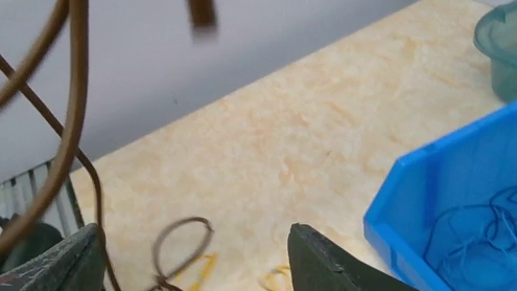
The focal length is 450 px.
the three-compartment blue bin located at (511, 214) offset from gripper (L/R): right: 30.0 cm
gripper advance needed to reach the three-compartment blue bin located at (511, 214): 17.1 cm
